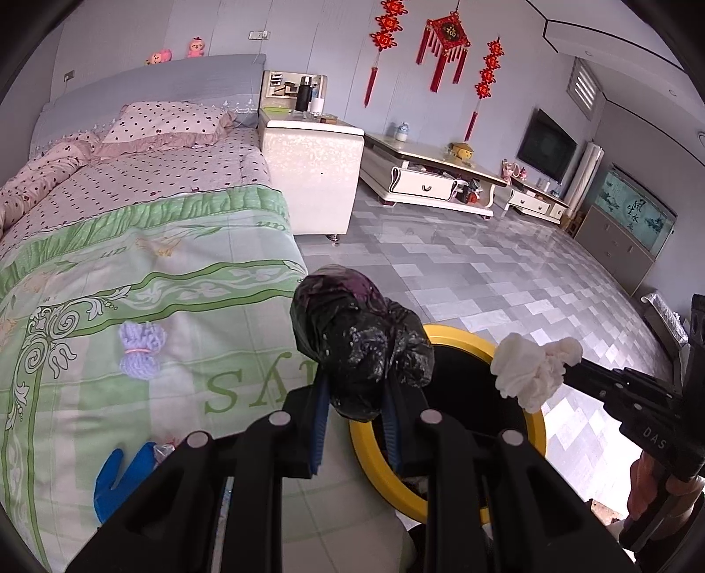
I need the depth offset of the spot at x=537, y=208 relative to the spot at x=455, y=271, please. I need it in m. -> About 1.65 m.
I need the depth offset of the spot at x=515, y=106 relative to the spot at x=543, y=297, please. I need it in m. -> About 0.62 m.
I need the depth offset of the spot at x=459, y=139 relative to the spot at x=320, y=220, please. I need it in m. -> About 1.09 m.
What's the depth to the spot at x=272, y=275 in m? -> About 0.41 m.
